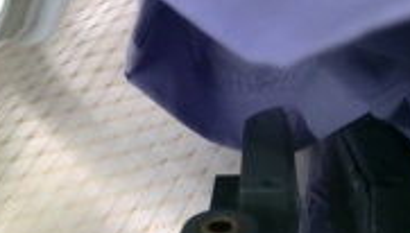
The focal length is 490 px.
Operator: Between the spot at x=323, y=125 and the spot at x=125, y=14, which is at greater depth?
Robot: The spot at x=125, y=14 sits farther back.
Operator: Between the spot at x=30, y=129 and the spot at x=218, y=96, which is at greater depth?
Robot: The spot at x=30, y=129 sits farther back.
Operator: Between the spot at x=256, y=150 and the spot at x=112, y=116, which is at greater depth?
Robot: The spot at x=112, y=116 sits farther back.
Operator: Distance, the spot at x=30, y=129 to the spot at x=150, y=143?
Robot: Estimated: 4.1 cm.
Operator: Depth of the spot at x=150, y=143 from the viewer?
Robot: Somewhere near 13.8 cm.
